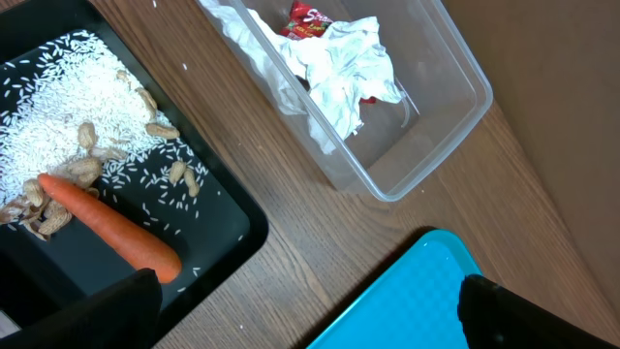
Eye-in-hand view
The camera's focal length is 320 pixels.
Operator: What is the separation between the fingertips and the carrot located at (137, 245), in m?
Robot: 0.224 meters
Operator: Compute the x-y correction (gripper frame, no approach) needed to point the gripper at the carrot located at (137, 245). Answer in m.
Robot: left 0.146 meters, down 0.096 meters
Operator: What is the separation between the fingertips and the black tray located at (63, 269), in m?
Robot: 0.275 meters
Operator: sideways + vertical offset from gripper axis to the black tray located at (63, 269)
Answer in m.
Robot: left 0.211 meters, down 0.117 meters
